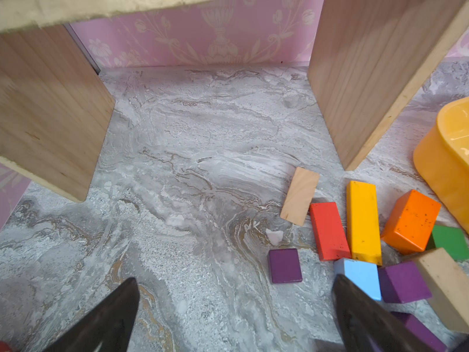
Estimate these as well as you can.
Would someone who claims the green cube at (x=448, y=237) lies left of the image centre be mistaken?
yes
In the camera image, if the gripper moves a little to the left, is it moving away from or toward the purple brick at (x=401, y=281)?
away from
To put the purple brick at (x=401, y=281) at the image centre by turning the camera, should the camera turn right or left?
right
